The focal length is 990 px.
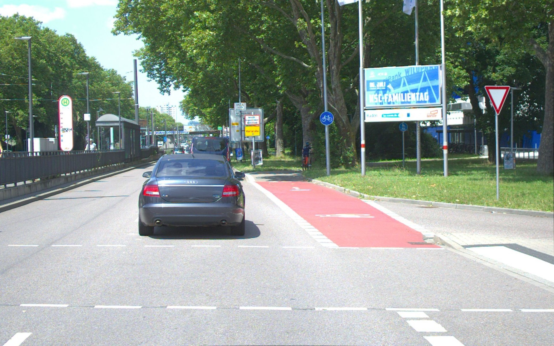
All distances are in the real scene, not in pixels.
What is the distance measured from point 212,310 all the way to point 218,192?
22.4ft

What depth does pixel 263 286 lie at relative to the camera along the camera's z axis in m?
11.0

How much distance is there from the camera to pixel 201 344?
764 cm

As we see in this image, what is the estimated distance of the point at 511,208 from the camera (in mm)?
23844

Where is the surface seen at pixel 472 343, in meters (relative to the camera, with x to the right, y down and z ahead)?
(1.55, 1.36, 7.78)

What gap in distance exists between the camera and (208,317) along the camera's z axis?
28.7ft

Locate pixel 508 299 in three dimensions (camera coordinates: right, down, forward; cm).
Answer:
(244, 135, 1032)

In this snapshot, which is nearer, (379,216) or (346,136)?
(379,216)

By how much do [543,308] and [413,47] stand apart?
134ft

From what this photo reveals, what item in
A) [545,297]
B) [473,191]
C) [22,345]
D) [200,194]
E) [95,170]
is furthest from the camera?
[95,170]

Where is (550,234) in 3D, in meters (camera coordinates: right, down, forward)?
(5.08, 1.20, 18.24)

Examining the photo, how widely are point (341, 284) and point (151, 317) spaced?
10.2 ft

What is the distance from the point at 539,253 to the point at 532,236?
3.21 metres

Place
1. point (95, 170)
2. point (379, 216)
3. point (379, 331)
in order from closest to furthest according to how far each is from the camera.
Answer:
1. point (379, 331)
2. point (379, 216)
3. point (95, 170)

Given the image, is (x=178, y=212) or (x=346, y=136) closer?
(x=178, y=212)

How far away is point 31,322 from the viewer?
8.52m

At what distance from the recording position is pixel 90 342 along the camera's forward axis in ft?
24.9

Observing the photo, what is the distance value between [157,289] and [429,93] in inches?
1135

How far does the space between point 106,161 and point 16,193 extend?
22214mm

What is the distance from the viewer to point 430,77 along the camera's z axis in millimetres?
38132

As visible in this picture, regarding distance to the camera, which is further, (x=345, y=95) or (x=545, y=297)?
(x=345, y=95)

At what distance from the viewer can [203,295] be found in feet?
33.8

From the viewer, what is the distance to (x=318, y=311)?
9452 millimetres
